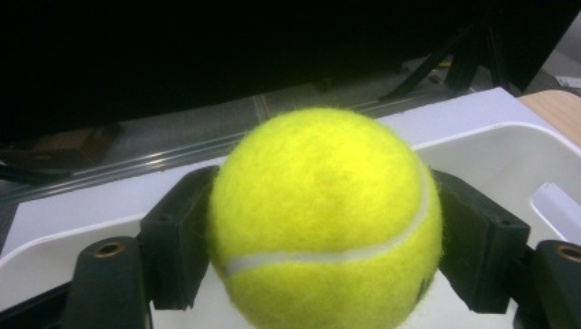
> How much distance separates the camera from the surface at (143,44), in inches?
Approximately 34 in.
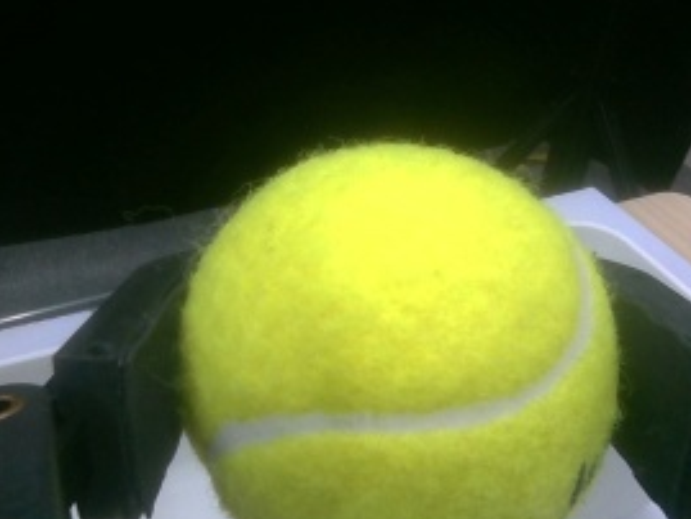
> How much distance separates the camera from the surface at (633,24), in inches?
Approximately 48 in.
